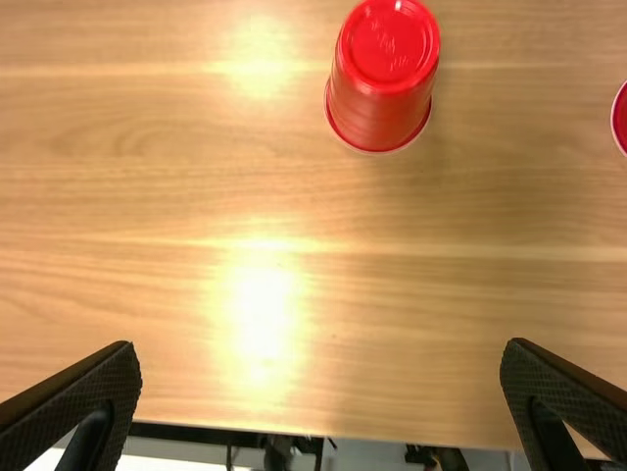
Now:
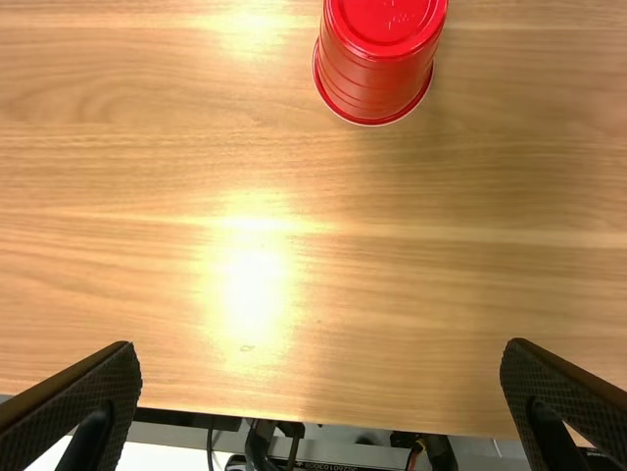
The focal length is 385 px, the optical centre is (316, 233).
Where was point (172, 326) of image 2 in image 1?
[196, 342]
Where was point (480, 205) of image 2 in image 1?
[481, 223]
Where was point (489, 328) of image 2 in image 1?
[495, 339]
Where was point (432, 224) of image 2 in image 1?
[437, 242]
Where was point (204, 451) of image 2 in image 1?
[223, 466]
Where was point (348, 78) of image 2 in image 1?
[356, 112]
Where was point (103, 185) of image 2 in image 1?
[135, 212]
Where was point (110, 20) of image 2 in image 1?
[146, 68]
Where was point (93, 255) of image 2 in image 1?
[124, 276]
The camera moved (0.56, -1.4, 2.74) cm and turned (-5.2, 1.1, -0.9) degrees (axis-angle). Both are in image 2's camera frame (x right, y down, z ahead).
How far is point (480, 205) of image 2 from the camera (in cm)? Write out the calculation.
In image 1: (481, 223)
Lens distortion: small
Corrected for the turn = (481, 223) rotated by (5.2, -1.1, 0.9) degrees = (474, 191)
Disparity in y = 191 - 205 = -14 px
Pixels from centre = 191 - 233 = -42 px
Depth = (focal length * move down - pixels from centre * move ahead) / disparity = (385 * (-1.4) - (-42) * 2.74) / (-14) = (-539 - (-115.08)) / (-14) = -423.92 / (-14) = 30.3 cm
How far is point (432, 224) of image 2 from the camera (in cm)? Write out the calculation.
In image 1: (437, 242)
Lens distortion: small
Corrected for the turn = (437, 242) rotated by (5.2, -1.1, 0.9) degrees = (429, 209)
Disparity in y = 209 - 224 = -15 px
Pixels from centre = 209 - 233 = -24 px
Depth = (focal length * move down - pixels from centre * move ahead) / disparity = (385 * (-1.4) - (-24) * 2.74) / (-15) = (-539 - (-65.76)) / (-15) = -473.24 / (-15) = 31.5 cm
